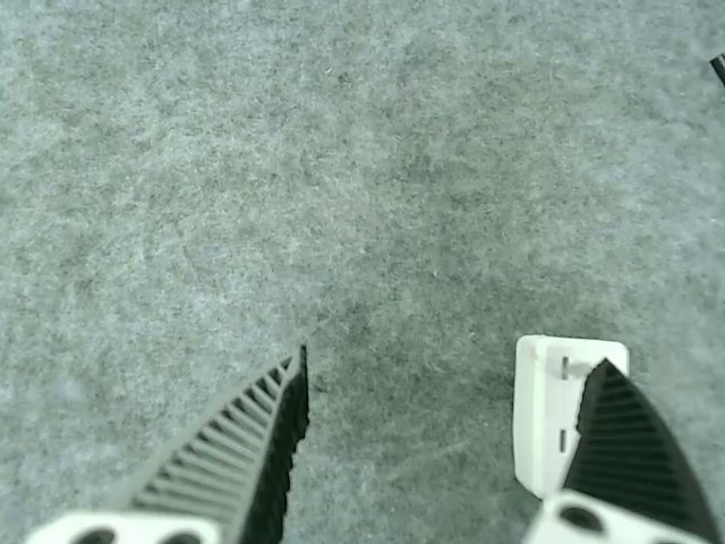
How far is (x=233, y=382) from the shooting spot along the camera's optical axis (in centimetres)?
15.9

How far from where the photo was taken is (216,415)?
0.312 feet

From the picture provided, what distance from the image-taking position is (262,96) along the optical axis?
0.183 metres

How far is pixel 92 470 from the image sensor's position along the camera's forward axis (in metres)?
0.152

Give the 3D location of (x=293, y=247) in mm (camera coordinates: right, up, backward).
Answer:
(-19, 7, -170)

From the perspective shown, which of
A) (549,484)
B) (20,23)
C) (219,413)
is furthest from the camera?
(20,23)

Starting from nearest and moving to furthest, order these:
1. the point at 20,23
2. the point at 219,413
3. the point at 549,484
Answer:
1. the point at 219,413
2. the point at 549,484
3. the point at 20,23

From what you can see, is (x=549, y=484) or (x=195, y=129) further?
(x=195, y=129)

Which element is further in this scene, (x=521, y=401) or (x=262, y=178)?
(x=262, y=178)

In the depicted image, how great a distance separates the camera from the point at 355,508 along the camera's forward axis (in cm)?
15.3

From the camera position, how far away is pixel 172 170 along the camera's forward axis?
0.175 metres

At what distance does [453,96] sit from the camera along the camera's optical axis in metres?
0.185

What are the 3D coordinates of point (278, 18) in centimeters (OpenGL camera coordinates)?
(-2.7, 9.2, -19.1)

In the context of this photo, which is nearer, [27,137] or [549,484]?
[549,484]

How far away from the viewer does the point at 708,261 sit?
0.173 meters

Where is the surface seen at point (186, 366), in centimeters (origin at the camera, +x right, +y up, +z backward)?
(-5.1, -3.1, -16.0)

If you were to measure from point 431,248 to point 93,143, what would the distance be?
12.0cm

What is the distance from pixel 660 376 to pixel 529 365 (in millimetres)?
51

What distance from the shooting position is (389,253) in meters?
0.171

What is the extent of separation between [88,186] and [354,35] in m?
0.107

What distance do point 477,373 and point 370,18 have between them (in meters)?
0.132

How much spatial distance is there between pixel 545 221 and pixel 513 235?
0.041 ft

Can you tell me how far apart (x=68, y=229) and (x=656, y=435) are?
0.171m
